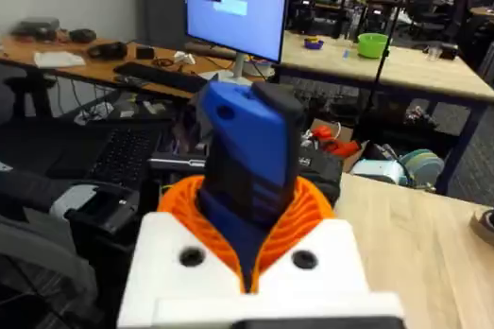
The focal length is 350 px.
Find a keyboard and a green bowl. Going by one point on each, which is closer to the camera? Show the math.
Keyboard: at (189, 83), depth ≈ 166.1 cm
Green bowl: at (371, 41), depth ≈ 237.6 cm
Comparison: 166.1 < 237.6
Closer: keyboard
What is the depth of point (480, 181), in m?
2.65
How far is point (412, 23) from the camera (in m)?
6.38
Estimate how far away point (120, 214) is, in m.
0.37
